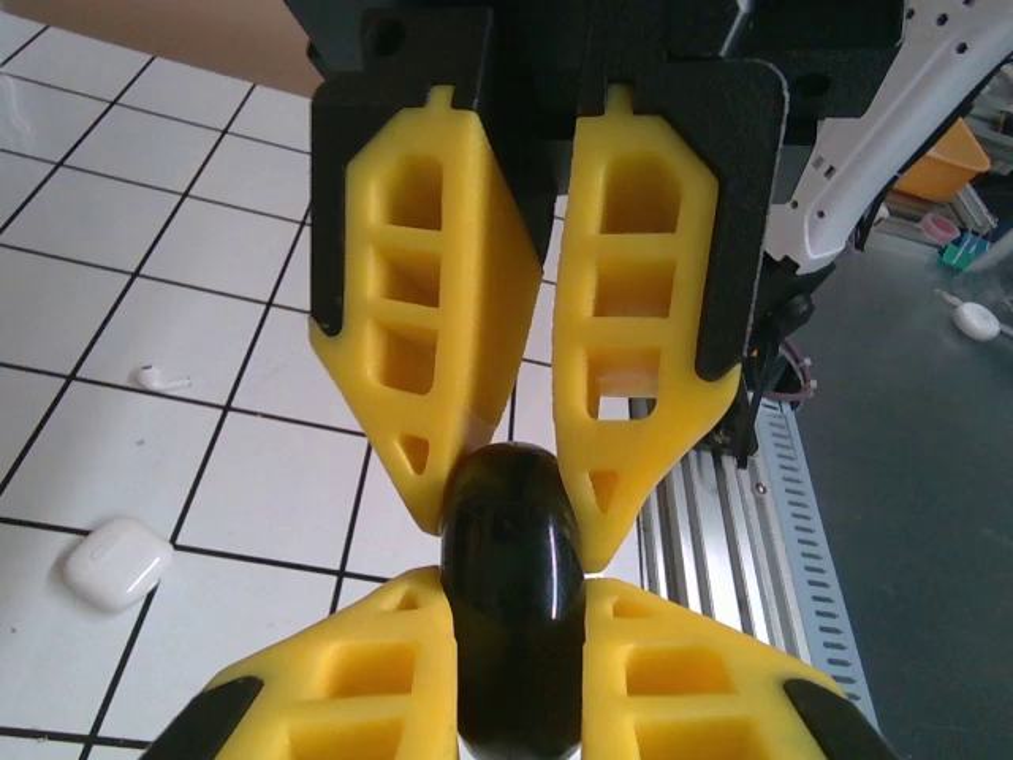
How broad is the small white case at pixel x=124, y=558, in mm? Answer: About 47 millimeters.
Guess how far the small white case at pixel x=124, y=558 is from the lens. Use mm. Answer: Looks like 341 millimeters.
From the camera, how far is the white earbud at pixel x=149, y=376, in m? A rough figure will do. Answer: Close to 0.42 meters.
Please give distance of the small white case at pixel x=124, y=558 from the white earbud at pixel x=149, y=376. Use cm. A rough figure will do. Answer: Approximately 13 centimeters.
